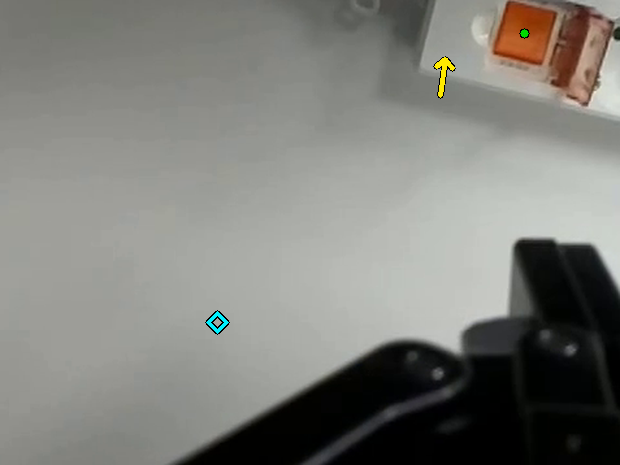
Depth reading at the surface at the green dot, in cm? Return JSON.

{"estimate_cm": 36.3}

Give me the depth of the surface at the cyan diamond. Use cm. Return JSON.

{"estimate_cm": 46.4}

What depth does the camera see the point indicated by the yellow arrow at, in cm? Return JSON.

{"estimate_cm": 37.0}

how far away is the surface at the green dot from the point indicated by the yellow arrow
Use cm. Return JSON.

{"estimate_cm": 3.2}

